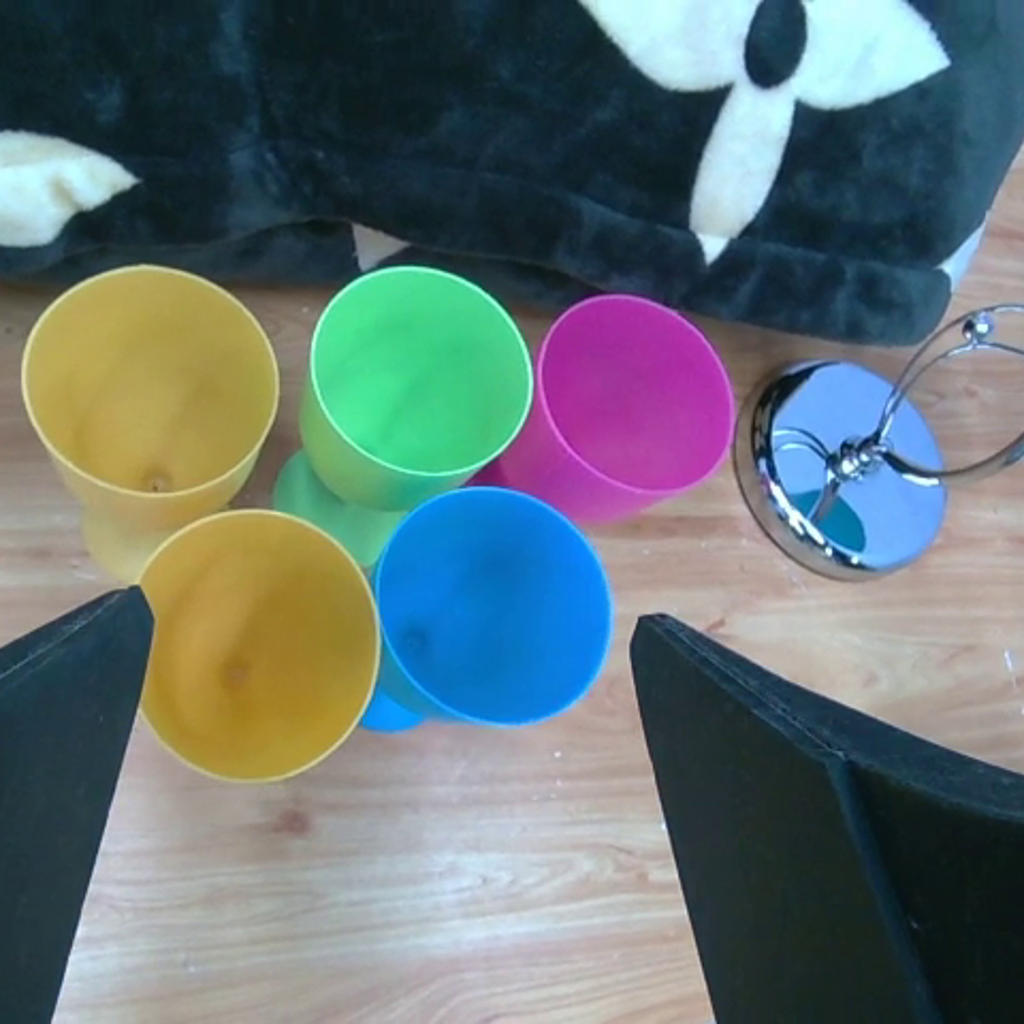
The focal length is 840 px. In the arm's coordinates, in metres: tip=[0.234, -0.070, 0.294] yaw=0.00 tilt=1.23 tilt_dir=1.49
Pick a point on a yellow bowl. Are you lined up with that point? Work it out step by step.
Yellow bowl: at (263, 666)
Spot straight below the gripper: (289, 717)
Offset right in the picture ~ -0.007 m
Offset up in the picture ~ 0.025 m
Picture right, in the arm's axes = (cos(yaw), sin(yaw)) = (cos(0.00), sin(0.00)) = (1.000, 0.000)
Picture up, in the arm's axes = (-sin(yaw), cos(yaw)) = (0.000, 1.000)
Move = offset right * picture right + offset up * picture up = -0.007 * (1.000, 0.000) + 0.025 * (0.000, 1.000) = (-0.007, 0.025) m
New position = tip + move = (0.234, -0.070) + (-0.007, 0.025) = (0.227, -0.045) m
Length of the move = sqrt((-0.007)**2 + 0.025**2) = 0.026 m
Lined up (within 0.02 m)? 0.026 >= 0.02, so no
